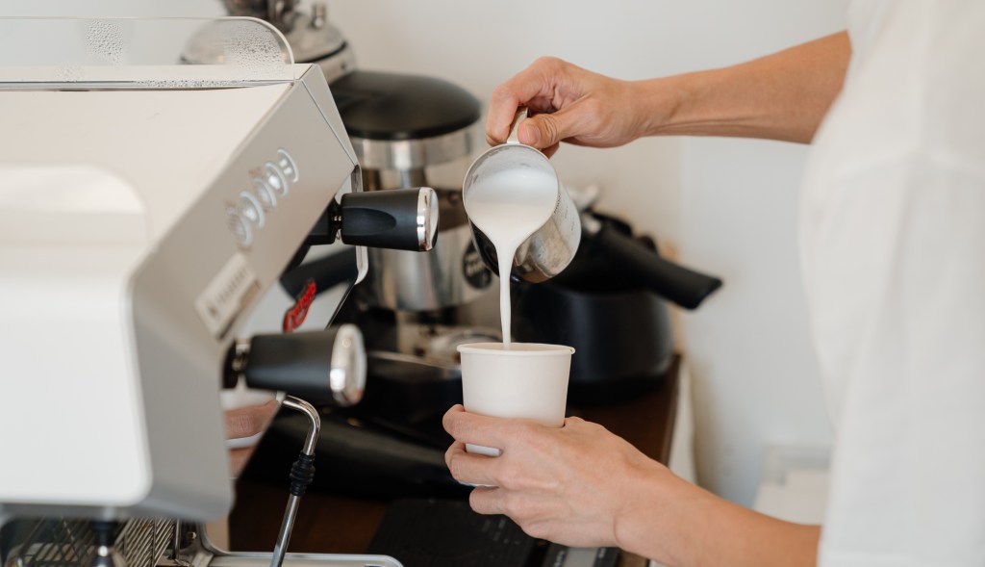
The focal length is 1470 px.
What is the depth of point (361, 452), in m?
1.396
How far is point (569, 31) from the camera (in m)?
1.682
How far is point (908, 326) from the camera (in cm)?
91.8
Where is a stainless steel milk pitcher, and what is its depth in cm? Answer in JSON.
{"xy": [544, 238], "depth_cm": 115.5}
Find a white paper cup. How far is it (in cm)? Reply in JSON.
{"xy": [516, 382], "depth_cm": 104.0}
